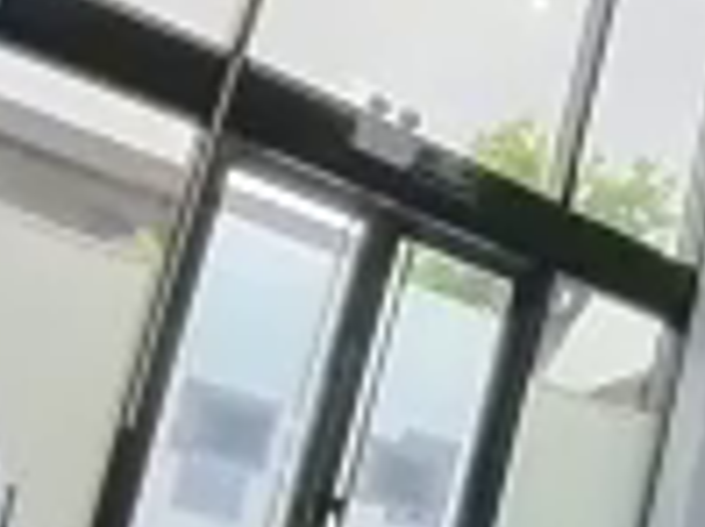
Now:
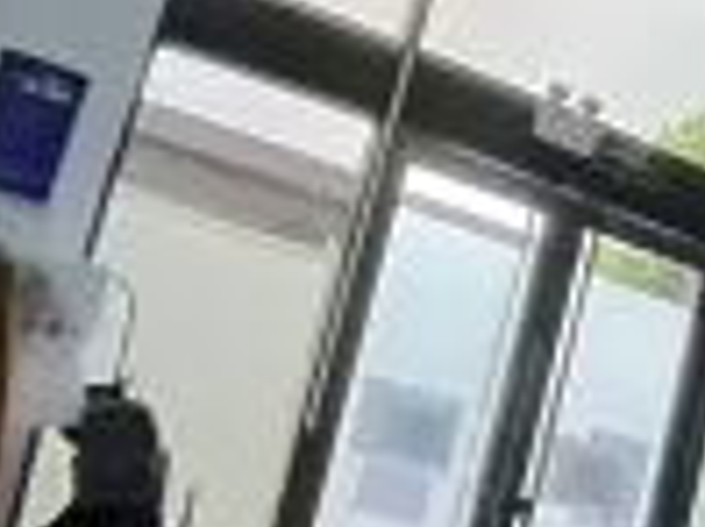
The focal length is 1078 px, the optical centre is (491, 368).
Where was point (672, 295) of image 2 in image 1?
[482, 302]
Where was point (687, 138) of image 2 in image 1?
[500, 151]
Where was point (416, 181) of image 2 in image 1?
[238, 186]
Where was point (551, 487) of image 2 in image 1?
[364, 486]
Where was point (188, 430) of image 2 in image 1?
[10, 429]
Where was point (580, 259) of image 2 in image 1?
[394, 267]
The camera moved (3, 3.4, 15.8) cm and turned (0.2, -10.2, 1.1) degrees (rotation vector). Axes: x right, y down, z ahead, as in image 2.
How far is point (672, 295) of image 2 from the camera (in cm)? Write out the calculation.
In image 1: (482, 302)
Lens distortion: small
Corrected for the turn = (482, 302) rotated by (-0.2, 10.2, -1.1) degrees = (674, 303)
Shift in y = 303 - 295 = 8 px, too small to triangulate
Depth by eye: about 454.6 cm
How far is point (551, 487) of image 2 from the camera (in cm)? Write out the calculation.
In image 1: (364, 486)
Lens distortion: small
Corrected for the turn = (364, 486) rotated by (-0.2, 10.2, -1.1) degrees = (559, 490)
Shift in x = 559 - 551 = 8 px, too small to triangulate
Depth by eye: about 428.7 cm
